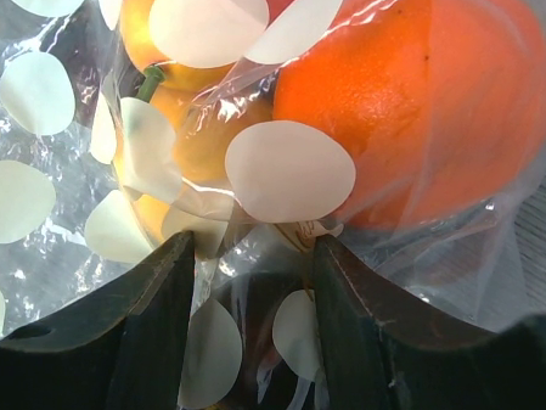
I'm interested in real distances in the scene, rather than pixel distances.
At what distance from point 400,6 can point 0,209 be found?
138 millimetres

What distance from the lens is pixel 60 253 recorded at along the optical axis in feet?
0.514

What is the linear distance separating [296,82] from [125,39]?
47 millimetres

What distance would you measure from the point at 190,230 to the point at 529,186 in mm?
118

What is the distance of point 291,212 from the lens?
4.32 inches

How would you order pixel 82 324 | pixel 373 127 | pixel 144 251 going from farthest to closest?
pixel 144 251 → pixel 373 127 → pixel 82 324

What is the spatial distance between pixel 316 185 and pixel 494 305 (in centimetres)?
10.8

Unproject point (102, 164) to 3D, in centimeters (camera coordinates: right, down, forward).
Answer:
(-5.7, -1.3, 15.6)

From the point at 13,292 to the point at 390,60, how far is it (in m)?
0.135

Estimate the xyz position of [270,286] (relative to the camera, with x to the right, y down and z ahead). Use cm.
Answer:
(-0.1, 2.2, 12.9)

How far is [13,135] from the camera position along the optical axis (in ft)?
0.530

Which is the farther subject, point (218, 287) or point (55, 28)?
point (55, 28)

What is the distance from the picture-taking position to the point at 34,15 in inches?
6.06

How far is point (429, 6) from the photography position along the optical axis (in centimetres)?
9.8

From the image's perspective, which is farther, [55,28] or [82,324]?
[55,28]

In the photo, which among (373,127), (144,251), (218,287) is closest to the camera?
(373,127)

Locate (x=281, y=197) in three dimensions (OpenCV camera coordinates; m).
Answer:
(0.002, -0.002, 0.109)

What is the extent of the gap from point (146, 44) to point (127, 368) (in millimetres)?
74

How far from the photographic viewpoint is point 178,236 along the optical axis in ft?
0.446

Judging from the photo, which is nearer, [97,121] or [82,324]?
[82,324]

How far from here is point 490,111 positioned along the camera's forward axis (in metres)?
0.106

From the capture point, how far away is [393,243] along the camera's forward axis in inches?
5.47

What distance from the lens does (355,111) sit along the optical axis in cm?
10.0
